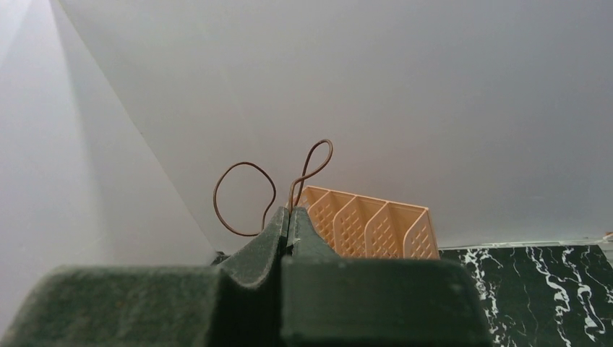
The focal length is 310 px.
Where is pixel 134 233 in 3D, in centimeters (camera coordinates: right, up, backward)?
(-52.1, -17.2, -93.8)

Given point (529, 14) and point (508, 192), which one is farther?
point (508, 192)

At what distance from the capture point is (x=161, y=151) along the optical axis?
1027 millimetres

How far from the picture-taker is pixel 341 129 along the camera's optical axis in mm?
768

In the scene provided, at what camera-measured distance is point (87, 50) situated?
0.888 m

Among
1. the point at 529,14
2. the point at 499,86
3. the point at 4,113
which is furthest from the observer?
the point at 4,113

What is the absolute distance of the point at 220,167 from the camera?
38.42 inches

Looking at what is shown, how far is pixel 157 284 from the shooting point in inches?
1.26

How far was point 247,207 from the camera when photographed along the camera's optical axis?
1.028 m

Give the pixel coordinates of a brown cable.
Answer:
[246, 163]

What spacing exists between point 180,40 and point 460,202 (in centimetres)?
80.6

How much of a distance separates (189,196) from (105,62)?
48.2 centimetres

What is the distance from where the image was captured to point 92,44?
2.914 ft

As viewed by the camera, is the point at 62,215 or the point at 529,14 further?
the point at 62,215

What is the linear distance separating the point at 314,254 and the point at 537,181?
0.770 m

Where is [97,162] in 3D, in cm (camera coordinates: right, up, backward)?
(-58.8, 4.1, -87.2)

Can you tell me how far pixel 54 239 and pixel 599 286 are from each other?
1.193m

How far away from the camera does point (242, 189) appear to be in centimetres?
99.4
